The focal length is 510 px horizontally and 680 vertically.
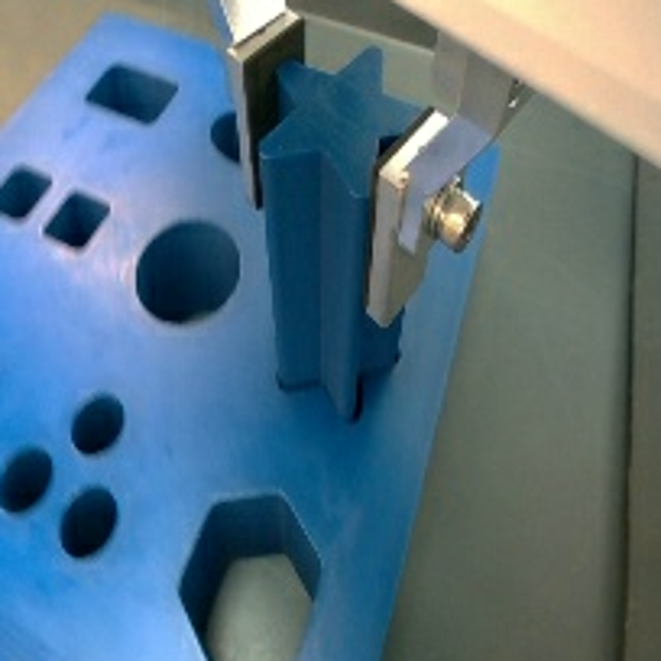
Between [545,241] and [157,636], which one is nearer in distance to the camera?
[157,636]

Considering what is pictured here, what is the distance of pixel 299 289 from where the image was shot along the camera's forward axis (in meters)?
0.147

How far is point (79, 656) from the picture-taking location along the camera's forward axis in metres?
0.141

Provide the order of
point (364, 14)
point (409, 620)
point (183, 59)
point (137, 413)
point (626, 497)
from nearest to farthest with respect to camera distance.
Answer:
point (137, 413)
point (409, 620)
point (626, 497)
point (183, 59)
point (364, 14)

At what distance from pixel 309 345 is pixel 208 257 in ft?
0.281

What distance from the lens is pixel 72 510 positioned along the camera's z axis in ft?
0.530

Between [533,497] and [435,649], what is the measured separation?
0.222ft

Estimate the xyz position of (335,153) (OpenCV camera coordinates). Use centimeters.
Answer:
(0.1, -3.1, 12.0)

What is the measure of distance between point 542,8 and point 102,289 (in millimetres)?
178

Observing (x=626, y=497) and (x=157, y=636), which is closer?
(x=157, y=636)

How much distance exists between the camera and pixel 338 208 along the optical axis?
122mm

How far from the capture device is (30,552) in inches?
5.99

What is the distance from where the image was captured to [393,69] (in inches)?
14.08

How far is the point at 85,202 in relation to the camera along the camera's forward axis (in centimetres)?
22.4

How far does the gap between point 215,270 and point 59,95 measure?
0.112m

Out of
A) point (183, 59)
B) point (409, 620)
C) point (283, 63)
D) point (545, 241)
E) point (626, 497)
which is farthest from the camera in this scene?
point (545, 241)

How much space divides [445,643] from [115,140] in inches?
8.72

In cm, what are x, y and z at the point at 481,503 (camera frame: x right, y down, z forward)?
(6.5, 5.6, 22.2)

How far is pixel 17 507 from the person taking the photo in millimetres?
169

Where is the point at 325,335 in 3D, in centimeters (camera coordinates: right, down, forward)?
(-0.2, 0.1, 16.0)

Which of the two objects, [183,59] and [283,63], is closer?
[283,63]

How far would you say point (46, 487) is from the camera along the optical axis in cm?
17.7

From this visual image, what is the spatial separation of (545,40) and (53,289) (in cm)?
19.1
